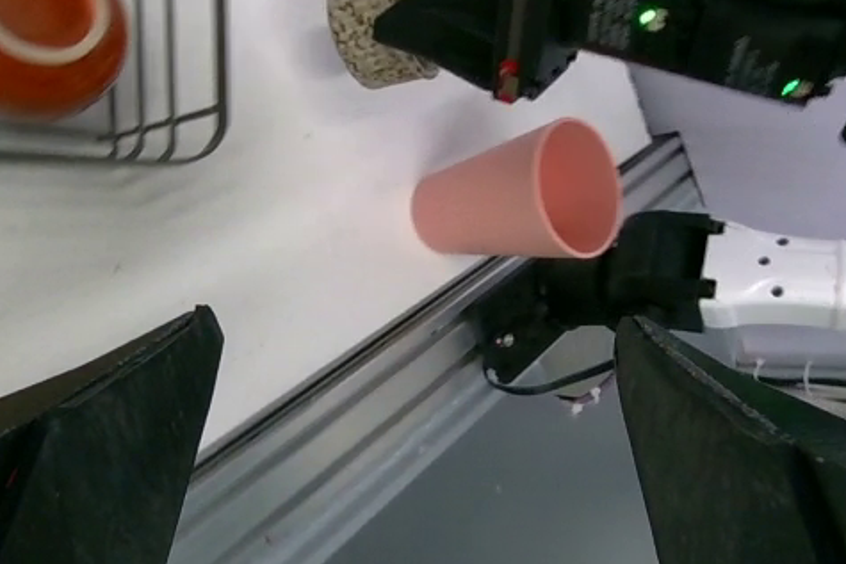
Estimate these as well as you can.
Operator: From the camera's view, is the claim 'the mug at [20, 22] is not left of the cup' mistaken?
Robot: yes
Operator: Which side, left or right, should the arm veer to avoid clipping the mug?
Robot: right
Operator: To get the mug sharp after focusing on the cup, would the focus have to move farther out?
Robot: no
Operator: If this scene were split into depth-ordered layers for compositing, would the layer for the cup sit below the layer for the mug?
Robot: yes
